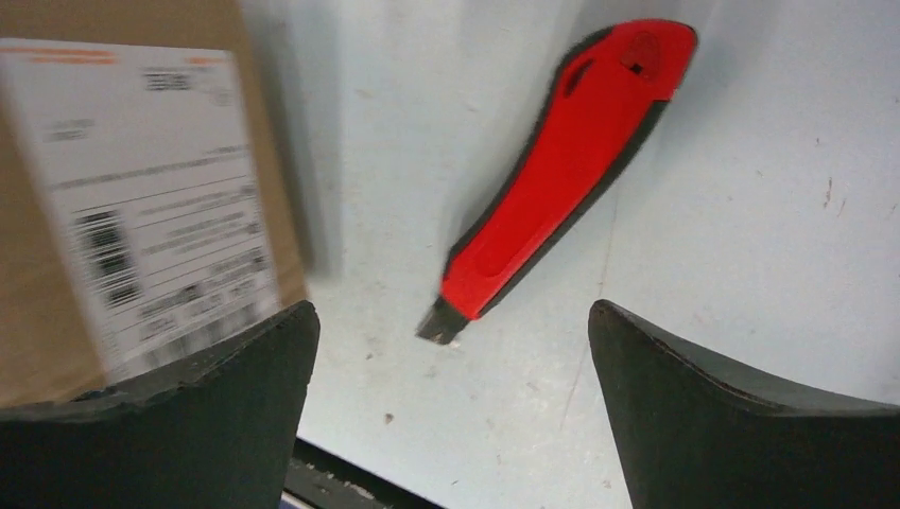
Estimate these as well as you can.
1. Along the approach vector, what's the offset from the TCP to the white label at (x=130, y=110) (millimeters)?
Roughly 61 millimeters
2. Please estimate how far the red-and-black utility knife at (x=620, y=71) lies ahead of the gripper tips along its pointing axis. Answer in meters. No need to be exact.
Roughly 0.06 meters
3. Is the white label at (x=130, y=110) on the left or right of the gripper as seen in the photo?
Left
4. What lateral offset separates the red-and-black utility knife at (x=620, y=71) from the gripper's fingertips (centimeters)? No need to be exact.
Right 6 centimeters
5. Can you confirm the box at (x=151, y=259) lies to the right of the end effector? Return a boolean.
False
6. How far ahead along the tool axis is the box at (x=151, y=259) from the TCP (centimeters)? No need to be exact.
Roughly 3 centimeters
